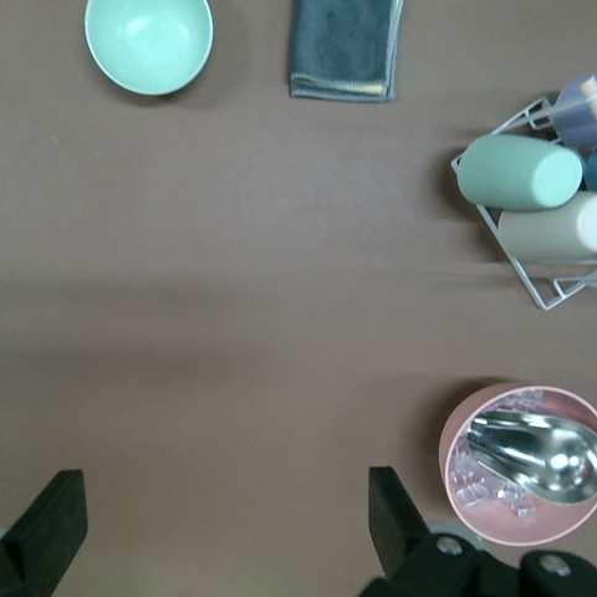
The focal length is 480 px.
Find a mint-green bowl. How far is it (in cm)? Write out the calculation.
Position in the image: (151, 44)
Opposite edges: (90, 47), (210, 47)
Size in pixels = 210 - 90 = 120 px
Real size ≈ 13.0 cm
Depth = focal length * real size / size in pixels = 480 * 13.0 / 120 = 52.0 cm
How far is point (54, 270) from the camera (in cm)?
59.8
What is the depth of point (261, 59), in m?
0.57
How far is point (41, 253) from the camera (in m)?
0.59
